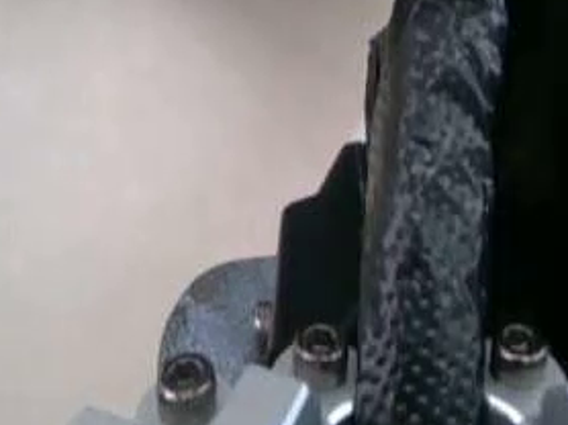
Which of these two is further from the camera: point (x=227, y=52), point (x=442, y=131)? Point (x=227, y=52)
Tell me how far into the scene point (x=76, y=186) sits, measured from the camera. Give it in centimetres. ~39.3 cm
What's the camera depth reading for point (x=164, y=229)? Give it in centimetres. ~42.0 cm
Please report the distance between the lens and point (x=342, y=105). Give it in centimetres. ~42.8 cm
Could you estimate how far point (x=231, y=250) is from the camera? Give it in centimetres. ~43.9 cm
